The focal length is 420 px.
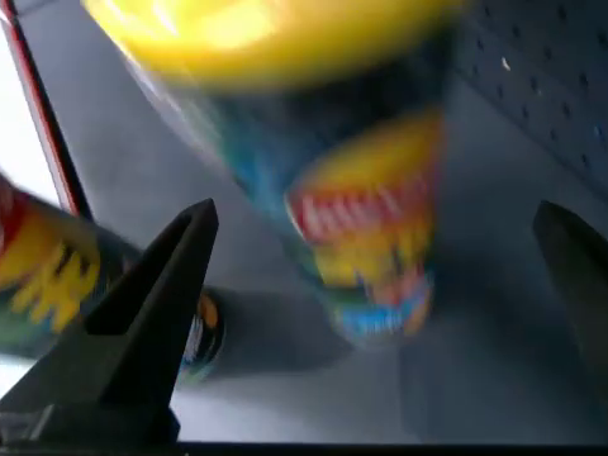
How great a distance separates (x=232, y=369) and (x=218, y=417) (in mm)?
25

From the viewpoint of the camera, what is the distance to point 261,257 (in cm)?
26.9

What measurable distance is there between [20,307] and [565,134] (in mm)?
276

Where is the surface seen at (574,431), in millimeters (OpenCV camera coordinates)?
(131, 99, 190)

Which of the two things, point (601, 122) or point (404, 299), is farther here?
point (601, 122)

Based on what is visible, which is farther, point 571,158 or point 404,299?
point 571,158

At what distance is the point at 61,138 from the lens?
36.0cm

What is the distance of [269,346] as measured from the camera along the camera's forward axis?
24.1 cm

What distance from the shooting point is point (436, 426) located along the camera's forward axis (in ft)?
0.670

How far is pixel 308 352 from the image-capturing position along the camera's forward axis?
0.235 m

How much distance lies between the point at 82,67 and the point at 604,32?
407 mm

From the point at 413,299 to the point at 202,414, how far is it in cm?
13.9

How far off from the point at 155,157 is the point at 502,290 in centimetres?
26.2

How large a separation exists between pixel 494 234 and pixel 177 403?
20.6 centimetres

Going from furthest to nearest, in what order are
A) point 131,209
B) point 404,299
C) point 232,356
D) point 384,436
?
point 131,209 → point 232,356 → point 384,436 → point 404,299

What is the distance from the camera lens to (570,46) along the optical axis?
20.5 centimetres

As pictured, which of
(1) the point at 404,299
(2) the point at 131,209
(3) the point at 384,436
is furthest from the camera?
(2) the point at 131,209

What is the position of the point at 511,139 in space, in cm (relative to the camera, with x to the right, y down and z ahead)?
(13.8, -5.8, 26.6)

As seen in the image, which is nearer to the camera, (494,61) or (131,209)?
(494,61)

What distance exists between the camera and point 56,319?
0.144 m

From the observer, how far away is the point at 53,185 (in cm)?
33.9

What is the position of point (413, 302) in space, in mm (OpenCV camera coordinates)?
(46, 32, 174)

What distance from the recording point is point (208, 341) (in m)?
0.236
